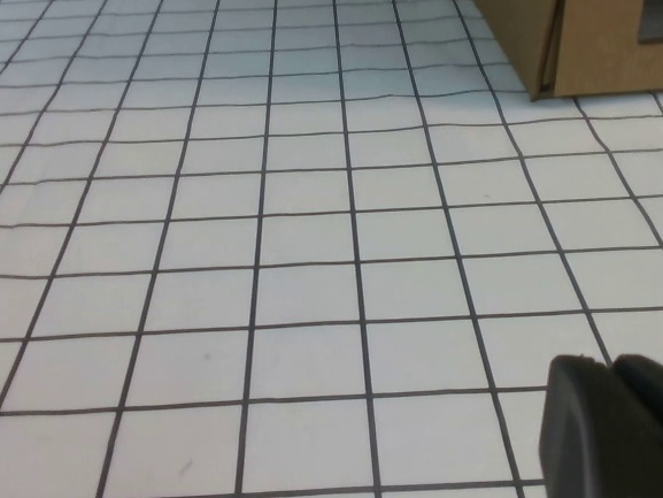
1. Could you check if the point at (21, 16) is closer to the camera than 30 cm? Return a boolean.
false
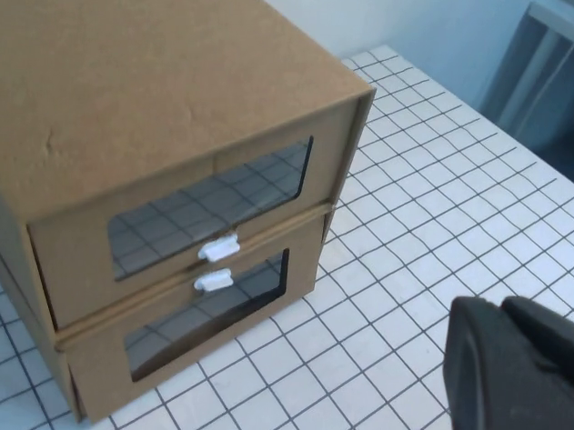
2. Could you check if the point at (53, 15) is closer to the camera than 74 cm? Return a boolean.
true
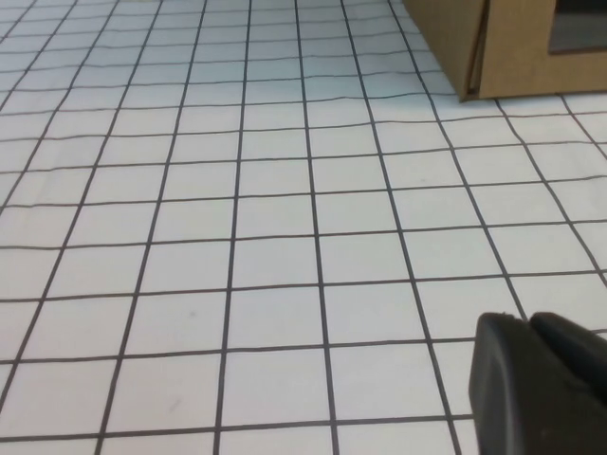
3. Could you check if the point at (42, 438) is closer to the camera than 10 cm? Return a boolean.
false
